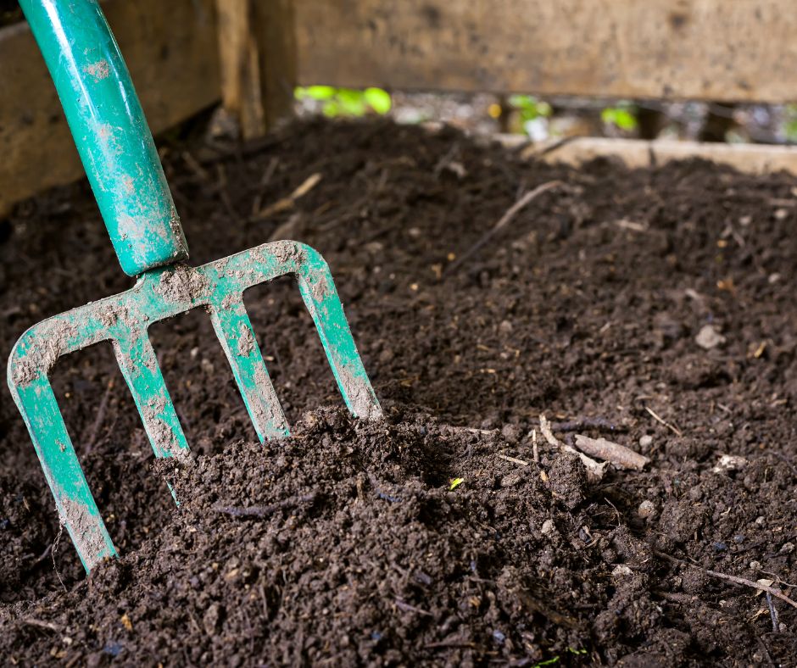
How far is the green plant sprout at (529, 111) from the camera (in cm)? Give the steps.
Edge pixels: (510, 107), (551, 107)
Physical span: about 5.5 cm
Apparent span = 551 - 510 = 41 px
Focal length: about 1130 px
Distance = focal length * physical span / apparent span = 1130 * 5.5 / 41 = 151.6 cm
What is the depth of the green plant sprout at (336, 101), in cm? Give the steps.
Edge pixels: (295, 101), (391, 101)
Physical span: about 14.0 cm
Apparent span = 391 - 295 = 96 px
Distance = focal length * physical span / apparent span = 1130 * 14.0 / 96 = 164.8 cm
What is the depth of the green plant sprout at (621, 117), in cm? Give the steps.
Edge pixels: (600, 118), (636, 118)
Physical span: about 4.8 cm
Apparent span = 636 - 600 = 36 px
Distance = focal length * physical span / apparent span = 1130 * 4.8 / 36 = 150.7 cm
